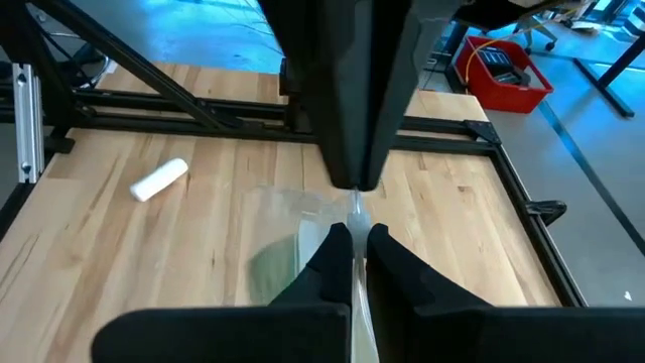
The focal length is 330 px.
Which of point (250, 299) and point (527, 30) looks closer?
point (250, 299)

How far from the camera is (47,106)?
1.507ft

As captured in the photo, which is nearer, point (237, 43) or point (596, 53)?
point (237, 43)

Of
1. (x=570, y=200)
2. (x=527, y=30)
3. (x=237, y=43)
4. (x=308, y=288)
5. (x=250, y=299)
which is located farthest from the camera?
(x=527, y=30)

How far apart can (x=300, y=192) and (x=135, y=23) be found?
2153mm

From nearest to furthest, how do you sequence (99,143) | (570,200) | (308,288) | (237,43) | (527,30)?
(308,288)
(99,143)
(570,200)
(237,43)
(527,30)

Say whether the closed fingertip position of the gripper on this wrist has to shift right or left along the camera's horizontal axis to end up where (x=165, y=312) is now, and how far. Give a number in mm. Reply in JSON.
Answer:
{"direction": "left", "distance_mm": 28}

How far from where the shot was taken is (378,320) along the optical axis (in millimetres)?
80

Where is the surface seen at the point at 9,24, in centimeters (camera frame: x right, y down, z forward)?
(-36.8, -18.1, 37.3)

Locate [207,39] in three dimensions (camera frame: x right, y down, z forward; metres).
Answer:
(-0.765, -0.895, 2.035)

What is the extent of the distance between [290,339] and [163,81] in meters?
0.50

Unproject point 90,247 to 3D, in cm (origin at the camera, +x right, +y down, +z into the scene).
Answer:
(-29.0, 7.9, 39.2)

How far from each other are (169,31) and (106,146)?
6.179 feet

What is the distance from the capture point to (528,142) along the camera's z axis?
2.08m

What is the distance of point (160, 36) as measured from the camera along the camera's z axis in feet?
6.46

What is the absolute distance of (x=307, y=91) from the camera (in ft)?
0.31

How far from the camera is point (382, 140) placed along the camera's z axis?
0.09 metres

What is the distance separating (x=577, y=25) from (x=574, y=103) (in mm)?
1620

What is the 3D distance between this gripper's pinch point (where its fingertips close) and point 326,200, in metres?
0.39

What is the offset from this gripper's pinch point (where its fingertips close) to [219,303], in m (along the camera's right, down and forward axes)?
(-0.139, 0.123, 0.270)

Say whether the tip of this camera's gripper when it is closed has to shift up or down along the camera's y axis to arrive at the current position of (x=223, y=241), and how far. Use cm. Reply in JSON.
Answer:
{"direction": "down", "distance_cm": 5.9}

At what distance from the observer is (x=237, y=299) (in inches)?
15.16

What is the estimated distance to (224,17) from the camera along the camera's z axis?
223.1cm

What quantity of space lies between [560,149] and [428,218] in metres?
2.10

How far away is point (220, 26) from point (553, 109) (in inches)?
96.26

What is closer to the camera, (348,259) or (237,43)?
(348,259)

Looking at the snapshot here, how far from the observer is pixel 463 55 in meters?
2.32
